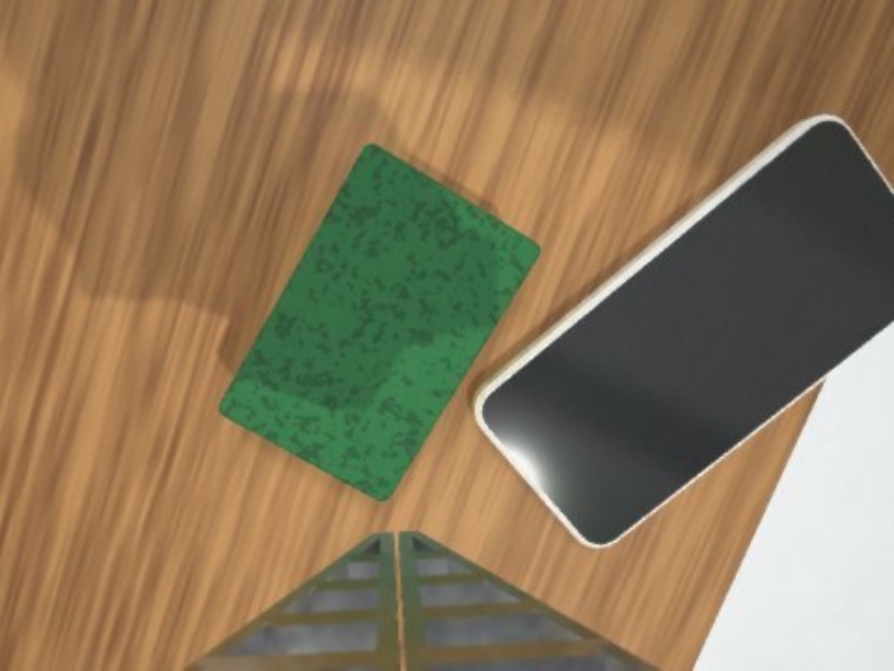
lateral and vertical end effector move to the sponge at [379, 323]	4 mm left, 43 mm up
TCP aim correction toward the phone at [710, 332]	102 mm right, 37 mm up
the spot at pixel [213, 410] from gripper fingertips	93 mm
